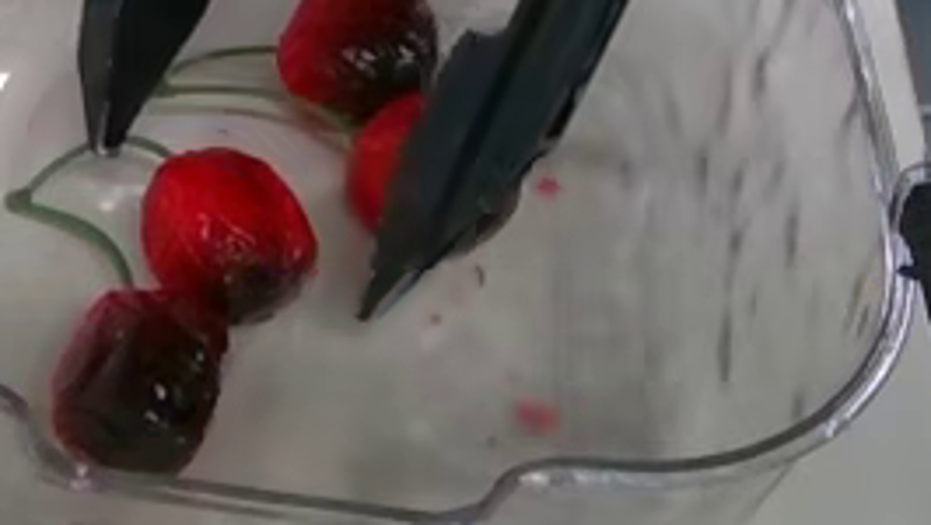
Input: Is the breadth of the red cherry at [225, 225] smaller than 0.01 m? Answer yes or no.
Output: no
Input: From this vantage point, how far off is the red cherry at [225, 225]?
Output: ~23.1 cm
